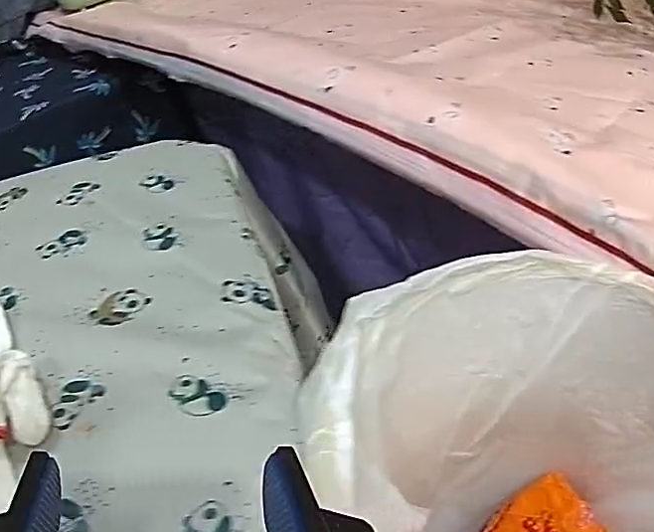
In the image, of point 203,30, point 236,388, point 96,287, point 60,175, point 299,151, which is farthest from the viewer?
point 299,151

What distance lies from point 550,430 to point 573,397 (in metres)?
0.034

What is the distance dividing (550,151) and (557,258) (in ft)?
0.287

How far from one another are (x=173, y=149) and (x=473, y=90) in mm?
258

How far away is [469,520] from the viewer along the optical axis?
428mm

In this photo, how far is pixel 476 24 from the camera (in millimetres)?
634

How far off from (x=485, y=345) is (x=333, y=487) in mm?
161

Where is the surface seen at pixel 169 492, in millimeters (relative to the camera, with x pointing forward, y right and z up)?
(242, -64, -96)

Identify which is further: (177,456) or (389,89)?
(389,89)

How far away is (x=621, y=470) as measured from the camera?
36.1 cm

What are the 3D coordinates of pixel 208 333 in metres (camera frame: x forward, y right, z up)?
(0.324, -0.063, -0.036)

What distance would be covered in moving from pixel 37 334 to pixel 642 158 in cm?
41.5

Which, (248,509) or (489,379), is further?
(489,379)

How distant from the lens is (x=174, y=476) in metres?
0.248

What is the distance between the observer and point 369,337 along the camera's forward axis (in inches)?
11.31

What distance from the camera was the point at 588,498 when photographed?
385 mm

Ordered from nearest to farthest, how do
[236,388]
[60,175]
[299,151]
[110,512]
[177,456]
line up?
[110,512], [177,456], [236,388], [60,175], [299,151]

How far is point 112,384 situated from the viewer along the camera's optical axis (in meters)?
0.295

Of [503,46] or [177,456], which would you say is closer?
[177,456]

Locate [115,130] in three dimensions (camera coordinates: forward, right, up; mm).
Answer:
(808, -286, 192)

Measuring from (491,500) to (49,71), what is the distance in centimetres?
86.1

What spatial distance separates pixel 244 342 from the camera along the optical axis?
318mm

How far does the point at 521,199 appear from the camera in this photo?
375mm
